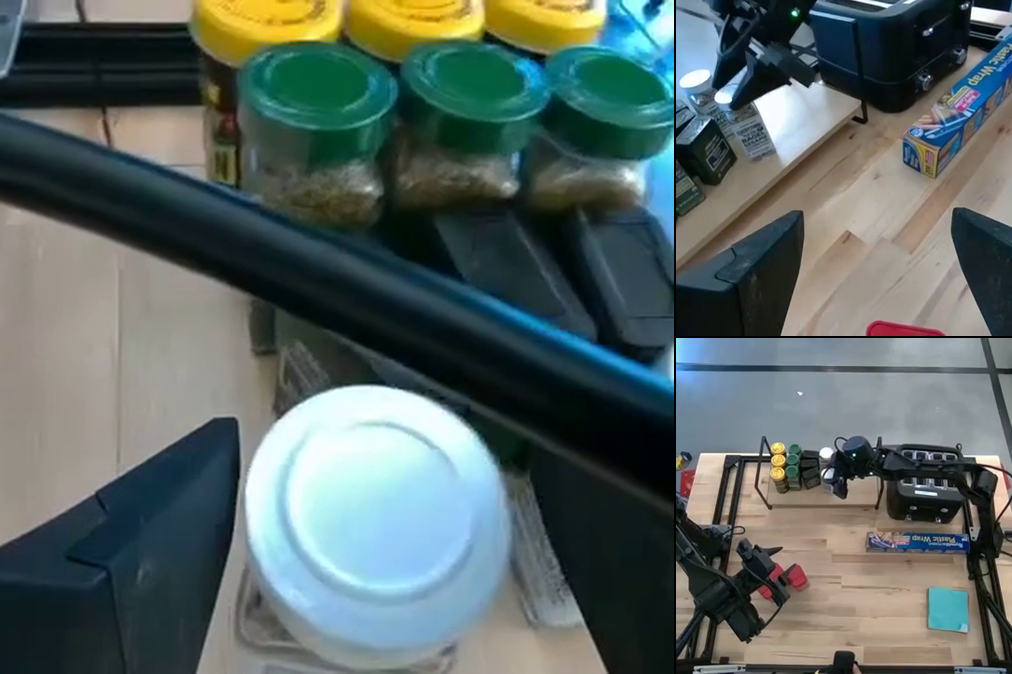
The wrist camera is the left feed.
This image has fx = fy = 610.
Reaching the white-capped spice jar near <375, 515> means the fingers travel 0 cm to the left, 0 cm down and 2 cm back.
